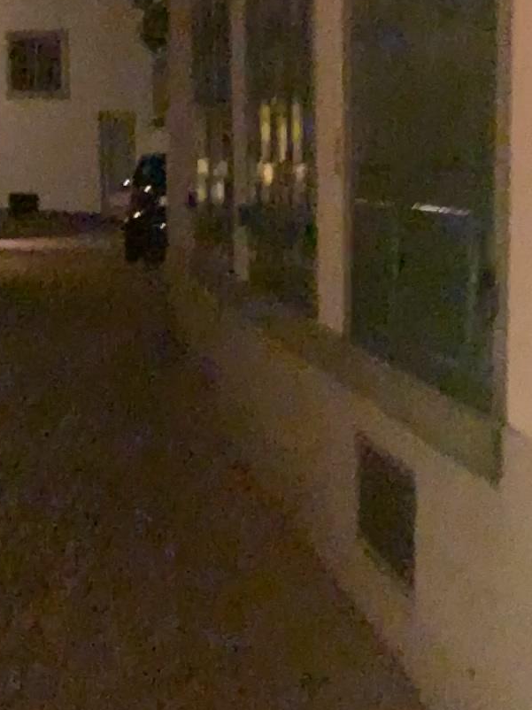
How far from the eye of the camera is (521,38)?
305cm

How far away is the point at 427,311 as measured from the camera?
3.86m

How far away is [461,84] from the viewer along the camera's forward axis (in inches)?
138

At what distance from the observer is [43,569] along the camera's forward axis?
4.77 metres

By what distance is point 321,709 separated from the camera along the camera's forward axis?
373cm

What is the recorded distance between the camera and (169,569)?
4.73 meters

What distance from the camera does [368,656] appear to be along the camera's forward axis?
4.10 meters
